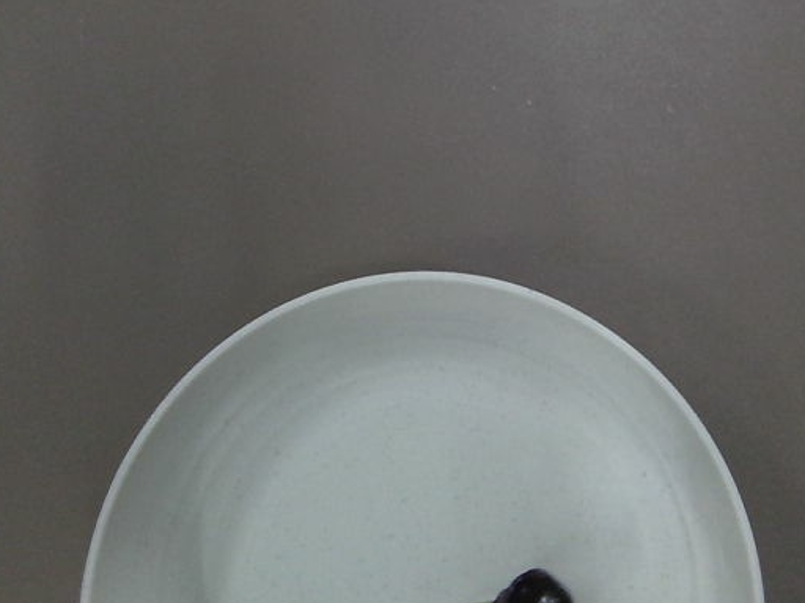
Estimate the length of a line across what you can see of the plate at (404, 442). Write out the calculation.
Actual size ≈ 18.3 cm
Edges: (120, 467), (725, 467)
Size in the image = 725 - 120 = 605 px
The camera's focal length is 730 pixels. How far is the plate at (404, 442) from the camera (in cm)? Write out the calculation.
Distance = focal length × actual size / size in the image = 730 × 18.3 / 605 = 22.1 cm
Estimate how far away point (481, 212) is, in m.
0.268
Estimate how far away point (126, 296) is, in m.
0.264
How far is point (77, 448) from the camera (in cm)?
25.2
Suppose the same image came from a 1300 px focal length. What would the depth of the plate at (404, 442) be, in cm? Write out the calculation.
Distance = focal length × actual size / size in the image = 1300 × 18.3 / 605 = 39.3 cm
